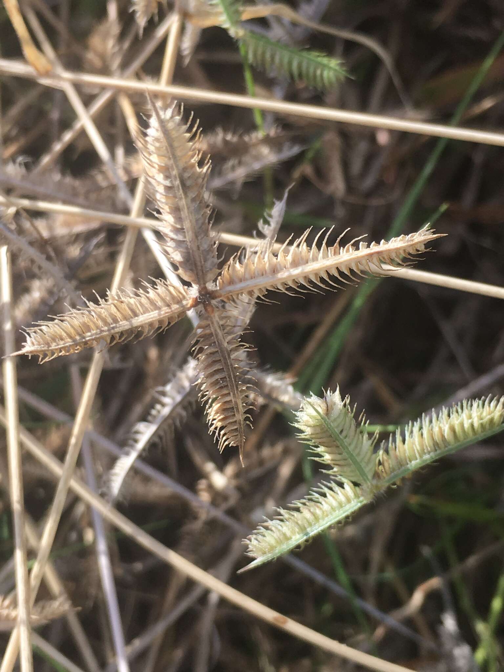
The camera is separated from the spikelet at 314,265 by 100 millimeters.
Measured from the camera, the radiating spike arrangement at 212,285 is 107 millimeters away.
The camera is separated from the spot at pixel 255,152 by 156 millimeters.
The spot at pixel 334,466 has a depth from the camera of 113 millimeters.
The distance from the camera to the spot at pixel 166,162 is 100 millimeters.
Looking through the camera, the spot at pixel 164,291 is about 104 millimeters away.
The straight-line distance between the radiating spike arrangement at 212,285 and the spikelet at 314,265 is 14 millimeters.
